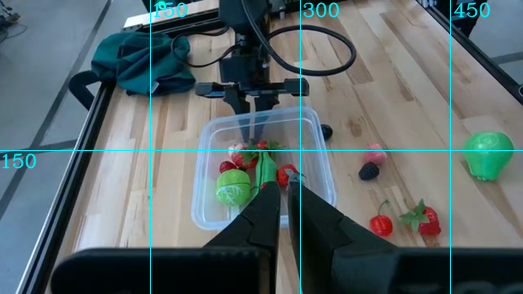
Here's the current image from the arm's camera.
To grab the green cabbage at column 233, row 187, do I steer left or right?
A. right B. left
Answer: B
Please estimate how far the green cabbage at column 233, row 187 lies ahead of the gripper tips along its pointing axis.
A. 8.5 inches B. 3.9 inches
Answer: A
